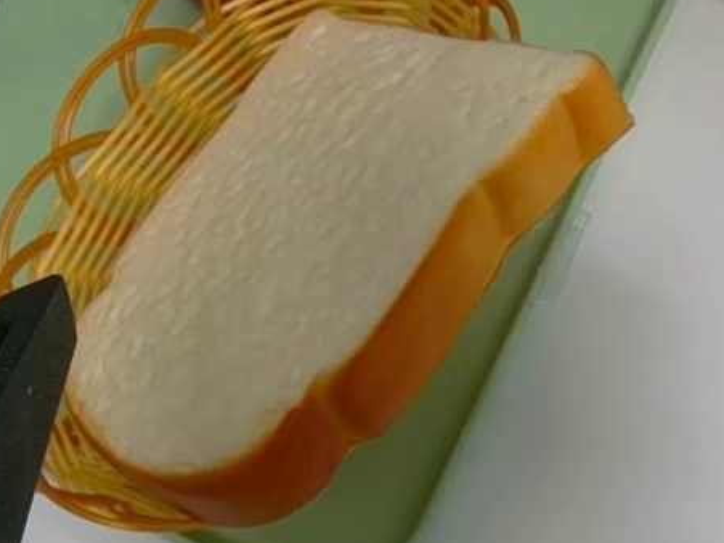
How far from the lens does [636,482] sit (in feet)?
0.93

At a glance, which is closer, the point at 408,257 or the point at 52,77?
the point at 408,257

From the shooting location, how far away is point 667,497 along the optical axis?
0.28m

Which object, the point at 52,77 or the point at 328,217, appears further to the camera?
the point at 52,77

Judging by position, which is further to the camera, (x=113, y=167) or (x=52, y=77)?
(x=52, y=77)

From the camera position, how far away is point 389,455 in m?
0.29

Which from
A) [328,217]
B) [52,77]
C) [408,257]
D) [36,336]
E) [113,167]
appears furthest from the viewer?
[52,77]

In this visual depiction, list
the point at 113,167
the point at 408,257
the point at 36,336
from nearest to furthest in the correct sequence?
the point at 36,336 → the point at 408,257 → the point at 113,167

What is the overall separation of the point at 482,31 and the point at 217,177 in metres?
0.08

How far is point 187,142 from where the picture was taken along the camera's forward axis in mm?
304

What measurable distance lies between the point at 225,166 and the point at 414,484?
102 millimetres

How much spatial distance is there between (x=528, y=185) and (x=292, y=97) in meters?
0.08

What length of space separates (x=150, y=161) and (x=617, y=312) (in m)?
0.14

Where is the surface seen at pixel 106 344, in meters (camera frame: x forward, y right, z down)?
(0.263, -0.064, 0.019)

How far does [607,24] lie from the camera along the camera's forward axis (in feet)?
1.09

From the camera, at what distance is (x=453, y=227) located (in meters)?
0.22

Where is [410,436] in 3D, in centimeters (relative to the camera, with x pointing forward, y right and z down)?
(29.7, 1.4, 4.7)

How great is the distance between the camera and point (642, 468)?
0.29 metres

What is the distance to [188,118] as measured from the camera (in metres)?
0.30

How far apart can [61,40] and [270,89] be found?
0.10 meters

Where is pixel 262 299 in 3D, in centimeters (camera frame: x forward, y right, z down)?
(23.9, -2.3, 0.7)

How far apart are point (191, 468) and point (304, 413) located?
1.09 inches

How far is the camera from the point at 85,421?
249 mm
